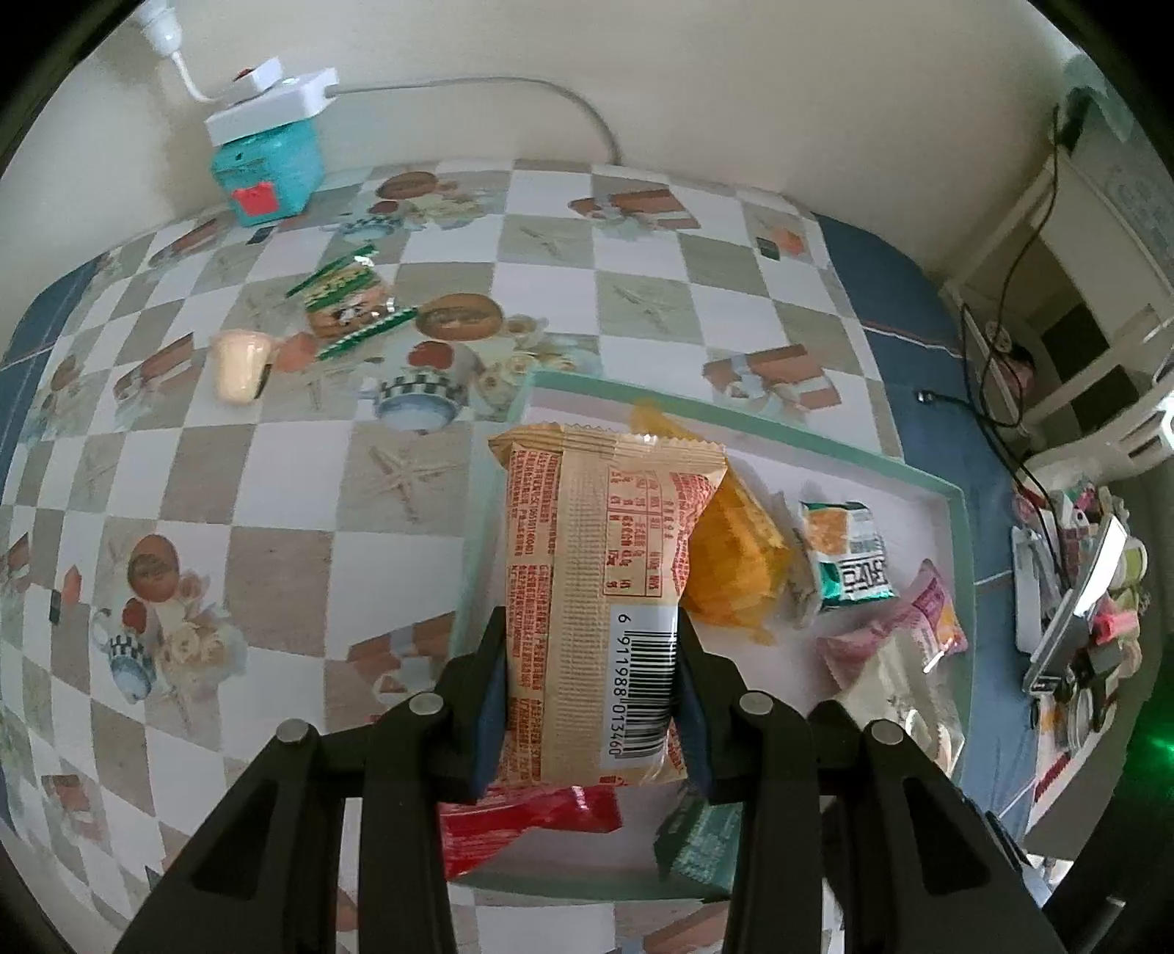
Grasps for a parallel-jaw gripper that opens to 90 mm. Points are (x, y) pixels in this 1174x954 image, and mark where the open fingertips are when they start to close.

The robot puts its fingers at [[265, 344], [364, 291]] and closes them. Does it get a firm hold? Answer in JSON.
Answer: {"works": false, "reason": "finger_hits_object"}

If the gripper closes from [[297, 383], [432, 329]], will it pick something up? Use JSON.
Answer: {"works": false, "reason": "slips"}

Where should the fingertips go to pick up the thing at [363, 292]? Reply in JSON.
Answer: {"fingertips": [[297, 335], [398, 280]]}

